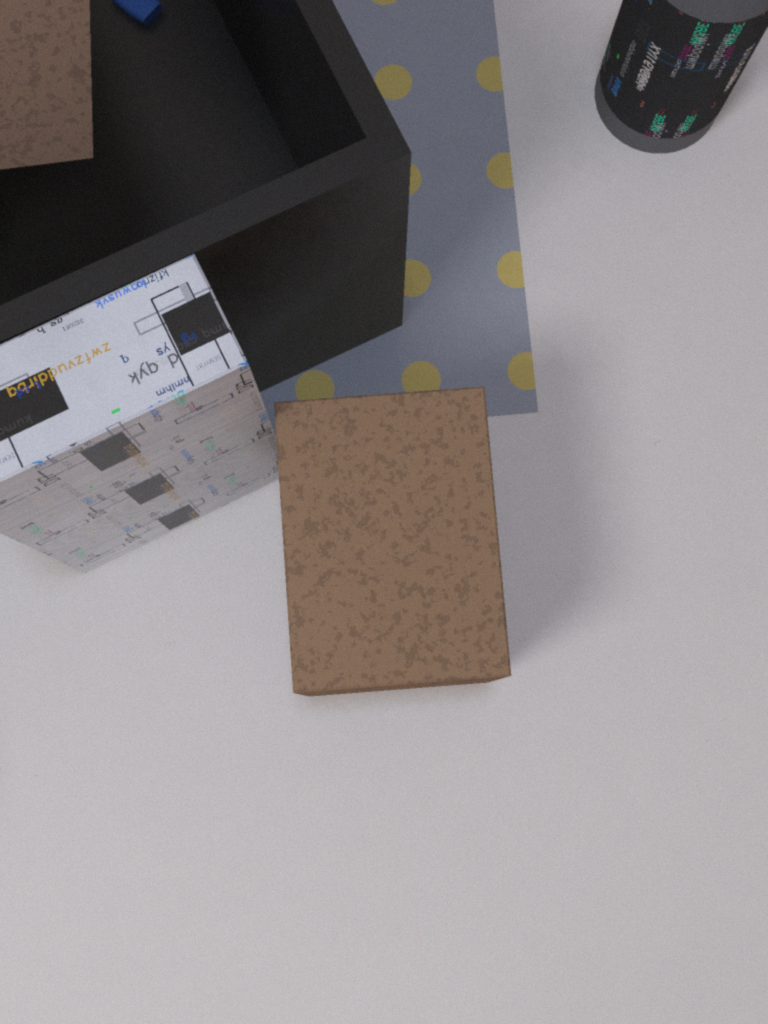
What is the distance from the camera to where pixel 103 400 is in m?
0.36

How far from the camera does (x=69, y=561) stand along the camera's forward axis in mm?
493

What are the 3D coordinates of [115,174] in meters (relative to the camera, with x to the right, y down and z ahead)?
(-0.117, -0.147, 0.552)

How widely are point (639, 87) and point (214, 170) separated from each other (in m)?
0.18

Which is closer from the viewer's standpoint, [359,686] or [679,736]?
[359,686]

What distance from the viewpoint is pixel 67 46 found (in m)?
0.37

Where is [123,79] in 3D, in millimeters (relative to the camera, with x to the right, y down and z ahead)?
(-115, -191, 558)

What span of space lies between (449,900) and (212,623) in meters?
0.15

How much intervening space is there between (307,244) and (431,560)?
4.45 inches

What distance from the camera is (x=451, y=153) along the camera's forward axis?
0.56 m

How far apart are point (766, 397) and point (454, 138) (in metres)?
0.18

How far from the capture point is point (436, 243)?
550 mm

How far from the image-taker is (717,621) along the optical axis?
1.722ft

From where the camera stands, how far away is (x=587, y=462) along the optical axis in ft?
1.76

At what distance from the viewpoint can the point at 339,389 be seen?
1.771 ft

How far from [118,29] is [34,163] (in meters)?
0.19

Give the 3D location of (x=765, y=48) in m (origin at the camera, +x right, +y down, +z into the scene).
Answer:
(0.170, -0.207, 0.565)

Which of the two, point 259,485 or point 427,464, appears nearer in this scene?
point 427,464

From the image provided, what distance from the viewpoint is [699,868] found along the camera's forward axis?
1.670ft

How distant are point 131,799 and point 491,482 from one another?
20.4cm

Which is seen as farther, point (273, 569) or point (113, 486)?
point (273, 569)
